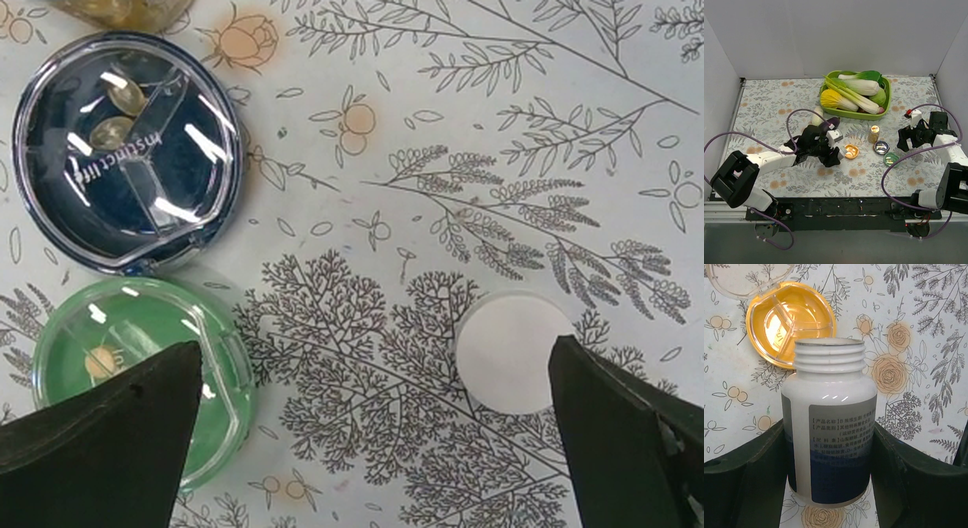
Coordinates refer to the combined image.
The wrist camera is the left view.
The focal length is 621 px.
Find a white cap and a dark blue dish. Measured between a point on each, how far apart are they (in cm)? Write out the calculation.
White cap: pixel (516, 352), depth ~ 19.4 cm
Dark blue dish: pixel (130, 151), depth ~ 19.5 cm
Gap across the image ~ 13.7 cm
Depth gap = 19.5 - 19.4 = 0.1 cm
Straight-line distance = sqrt(gap across the image**2 + depth gap**2) = sqrt(13.7**2 + 0.1**2) = 13.7 cm
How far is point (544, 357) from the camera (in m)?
0.193
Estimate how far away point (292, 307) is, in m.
0.211
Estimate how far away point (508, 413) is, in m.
0.196
